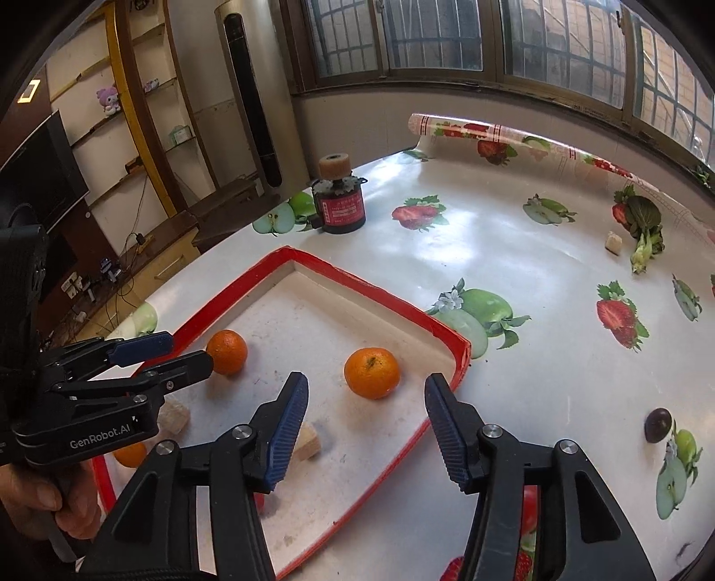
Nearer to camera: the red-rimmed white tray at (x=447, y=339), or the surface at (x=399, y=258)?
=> the red-rimmed white tray at (x=447, y=339)
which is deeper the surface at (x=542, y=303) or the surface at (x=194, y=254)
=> the surface at (x=194, y=254)
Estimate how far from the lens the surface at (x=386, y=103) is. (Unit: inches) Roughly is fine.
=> 47 inches
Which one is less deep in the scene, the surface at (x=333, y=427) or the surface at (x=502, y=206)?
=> the surface at (x=333, y=427)
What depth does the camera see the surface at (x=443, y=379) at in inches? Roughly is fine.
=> 4 inches
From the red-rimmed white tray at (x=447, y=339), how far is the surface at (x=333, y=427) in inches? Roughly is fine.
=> 4 inches
